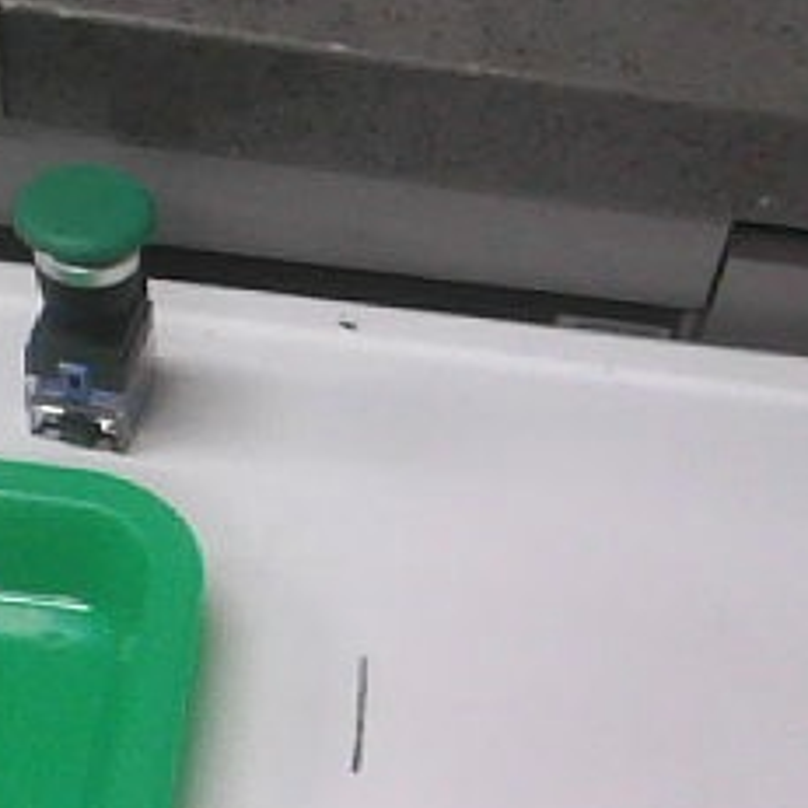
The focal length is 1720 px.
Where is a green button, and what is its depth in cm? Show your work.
Pixel: (82, 215)
Edge pixels: (15, 215), (155, 215)
Size in the image = 155 − 15 = 140 px
Real size ≈ 3.7 cm
Depth = focal length × real size ÷ size in the image = 1720 × 3.7 ÷ 140 = 45.5 cm
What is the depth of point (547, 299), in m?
0.586
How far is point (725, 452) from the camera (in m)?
0.547
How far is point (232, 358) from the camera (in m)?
0.547
